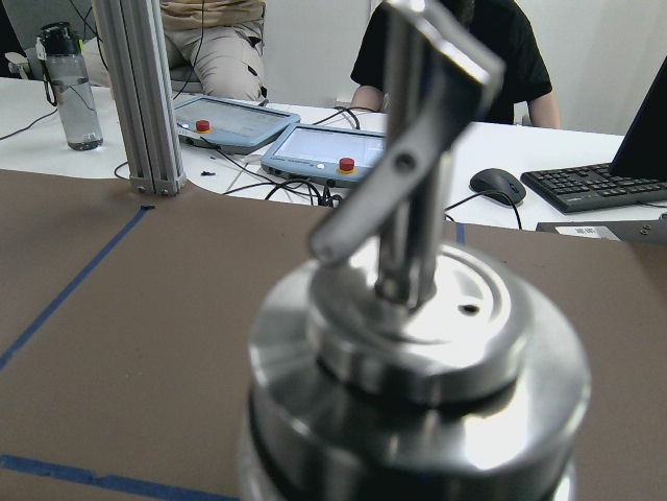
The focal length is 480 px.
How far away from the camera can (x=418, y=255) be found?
0.536ft

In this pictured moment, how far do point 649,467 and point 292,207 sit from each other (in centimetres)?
46.2

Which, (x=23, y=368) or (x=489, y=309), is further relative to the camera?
(x=23, y=368)

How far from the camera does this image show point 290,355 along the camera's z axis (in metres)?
0.186

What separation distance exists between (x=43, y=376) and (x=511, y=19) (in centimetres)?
139.0

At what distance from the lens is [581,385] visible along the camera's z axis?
17.9 cm

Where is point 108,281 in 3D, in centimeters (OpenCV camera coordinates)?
(-23.5, 3.4, 50.2)

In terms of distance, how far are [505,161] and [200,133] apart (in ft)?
2.154

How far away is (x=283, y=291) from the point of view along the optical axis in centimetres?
21.1

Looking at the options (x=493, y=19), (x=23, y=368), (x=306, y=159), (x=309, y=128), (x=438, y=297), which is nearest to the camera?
(x=438, y=297)

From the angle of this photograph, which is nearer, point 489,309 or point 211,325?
point 489,309

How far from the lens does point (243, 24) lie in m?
1.561

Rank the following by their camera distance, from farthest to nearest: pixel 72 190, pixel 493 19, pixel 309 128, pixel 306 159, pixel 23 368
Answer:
1. pixel 493 19
2. pixel 309 128
3. pixel 306 159
4. pixel 72 190
5. pixel 23 368

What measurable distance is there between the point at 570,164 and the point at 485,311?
998mm

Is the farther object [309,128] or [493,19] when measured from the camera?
[493,19]

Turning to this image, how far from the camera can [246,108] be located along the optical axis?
3.859 ft

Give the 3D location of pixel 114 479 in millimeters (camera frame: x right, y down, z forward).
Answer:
(-151, 158, 329)

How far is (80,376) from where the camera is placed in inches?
15.76

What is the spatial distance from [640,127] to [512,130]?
22.81 inches

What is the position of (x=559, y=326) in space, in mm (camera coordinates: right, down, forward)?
(92, 32, 198)

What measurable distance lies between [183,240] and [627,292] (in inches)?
19.75

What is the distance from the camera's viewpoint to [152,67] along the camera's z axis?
1.804ft

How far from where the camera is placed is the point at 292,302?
0.205 m
